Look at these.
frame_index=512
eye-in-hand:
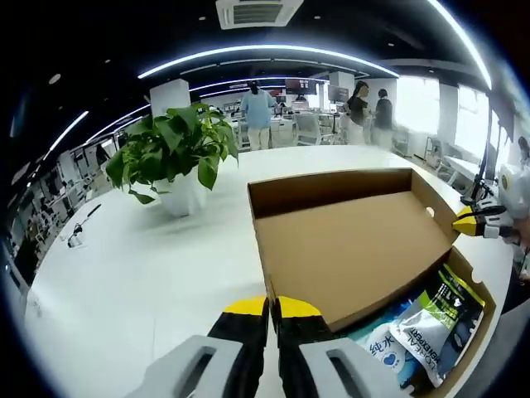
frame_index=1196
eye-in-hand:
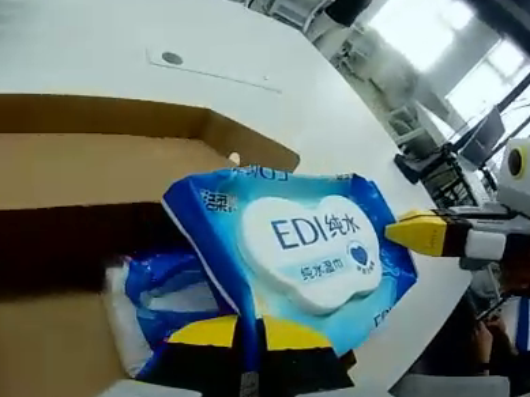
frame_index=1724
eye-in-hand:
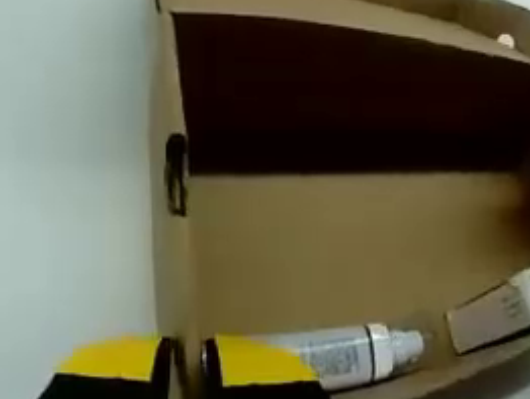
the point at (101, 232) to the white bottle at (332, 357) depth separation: 2.7 cm
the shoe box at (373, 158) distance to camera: 26.8 cm
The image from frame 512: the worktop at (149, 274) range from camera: 28.1 cm
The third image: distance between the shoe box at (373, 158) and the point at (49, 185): 19.4 cm
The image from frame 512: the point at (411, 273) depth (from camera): 15.1 cm
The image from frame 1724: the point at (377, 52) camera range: 19.4 cm
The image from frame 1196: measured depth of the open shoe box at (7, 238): 12.4 cm
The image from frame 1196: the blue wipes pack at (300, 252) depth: 14.6 cm
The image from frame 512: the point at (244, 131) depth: 264.4 cm
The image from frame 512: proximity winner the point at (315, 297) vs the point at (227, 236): The point at (315, 297)
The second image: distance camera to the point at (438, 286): 49.6 cm
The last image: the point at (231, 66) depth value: 18.2 cm
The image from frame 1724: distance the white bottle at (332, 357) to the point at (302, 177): 10.8 cm
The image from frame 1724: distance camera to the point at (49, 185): 20.2 cm
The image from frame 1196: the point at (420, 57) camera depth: 375.6 cm
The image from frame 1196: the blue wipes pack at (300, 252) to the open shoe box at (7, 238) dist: 17.9 cm
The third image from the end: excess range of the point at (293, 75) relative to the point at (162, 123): 444.0 cm
